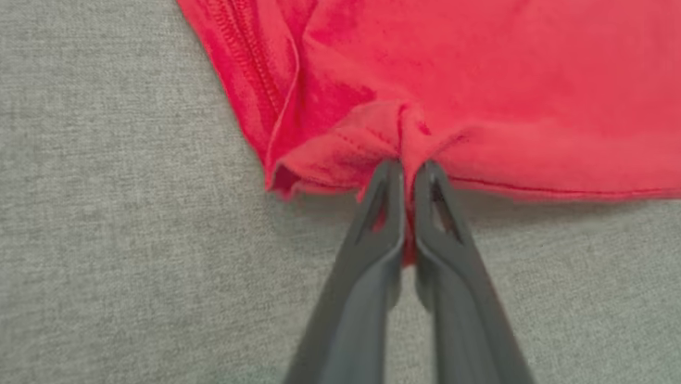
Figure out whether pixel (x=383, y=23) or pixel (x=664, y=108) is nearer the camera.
Pixel (x=383, y=23).
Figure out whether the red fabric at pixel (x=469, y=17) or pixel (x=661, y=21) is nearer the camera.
The red fabric at pixel (x=469, y=17).
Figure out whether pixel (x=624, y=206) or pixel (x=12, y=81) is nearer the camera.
Pixel (x=12, y=81).
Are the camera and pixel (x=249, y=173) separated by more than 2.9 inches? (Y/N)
Y.
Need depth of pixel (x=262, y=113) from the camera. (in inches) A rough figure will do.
7 inches.
